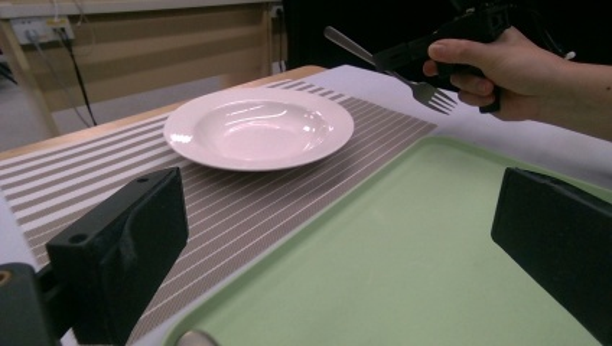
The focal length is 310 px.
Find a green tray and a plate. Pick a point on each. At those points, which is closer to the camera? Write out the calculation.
Green tray: pixel (391, 274), depth ≈ 22.8 cm
Plate: pixel (253, 129), depth ≈ 40.6 cm
Depths: 22.8 < 40.6
Answer: green tray
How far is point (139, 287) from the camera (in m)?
0.069
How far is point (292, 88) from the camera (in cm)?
56.6
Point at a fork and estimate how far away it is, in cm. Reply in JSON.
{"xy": [432, 97], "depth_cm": 38.2}
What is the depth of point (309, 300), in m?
0.208
